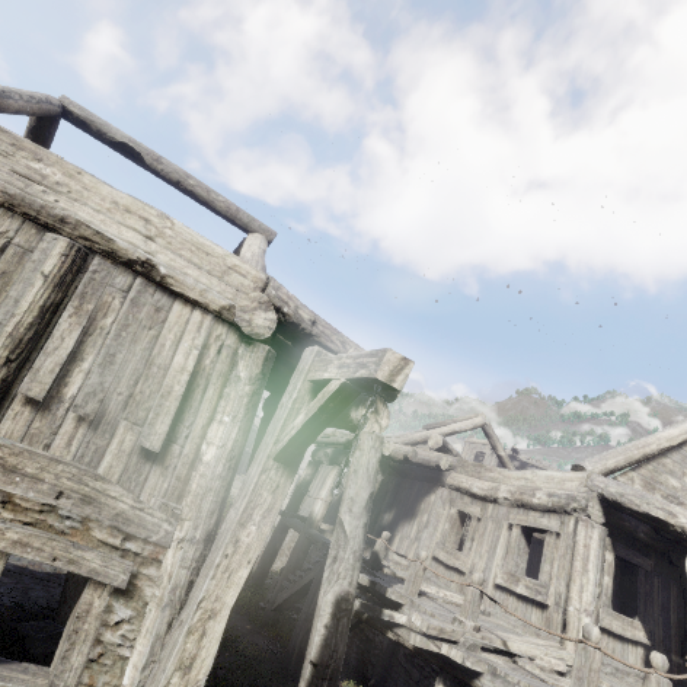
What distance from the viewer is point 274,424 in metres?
3.79

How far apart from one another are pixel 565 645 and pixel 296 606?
25.0ft

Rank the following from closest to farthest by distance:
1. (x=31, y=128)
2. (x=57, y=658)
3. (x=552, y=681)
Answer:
(x=57, y=658) < (x=552, y=681) < (x=31, y=128)

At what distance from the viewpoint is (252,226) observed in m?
10.9

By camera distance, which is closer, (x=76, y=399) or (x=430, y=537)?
(x=76, y=399)

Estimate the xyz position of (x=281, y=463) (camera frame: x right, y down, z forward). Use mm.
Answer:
(-449, 897, 3630)

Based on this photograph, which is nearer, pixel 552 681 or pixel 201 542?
pixel 201 542

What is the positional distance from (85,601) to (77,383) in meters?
2.11

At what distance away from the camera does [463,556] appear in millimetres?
10775

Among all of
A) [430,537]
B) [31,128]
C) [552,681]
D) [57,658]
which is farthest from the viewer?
[430,537]

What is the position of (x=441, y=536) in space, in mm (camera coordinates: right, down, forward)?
(2515, 4813, 11833)

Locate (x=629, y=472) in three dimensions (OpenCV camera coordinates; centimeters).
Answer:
(613, 274, 964)

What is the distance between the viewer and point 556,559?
8.66 m

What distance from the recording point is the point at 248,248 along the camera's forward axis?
8.90 meters

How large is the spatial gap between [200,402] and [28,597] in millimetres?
8334

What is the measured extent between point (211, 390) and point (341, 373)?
3.05 metres

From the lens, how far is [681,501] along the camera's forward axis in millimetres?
10101

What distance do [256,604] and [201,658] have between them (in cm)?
1217

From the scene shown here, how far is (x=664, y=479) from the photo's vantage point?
9999mm

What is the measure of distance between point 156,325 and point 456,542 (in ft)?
31.1

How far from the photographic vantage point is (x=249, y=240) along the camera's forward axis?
32.3ft

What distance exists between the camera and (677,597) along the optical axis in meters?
9.10

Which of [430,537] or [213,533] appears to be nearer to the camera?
[213,533]
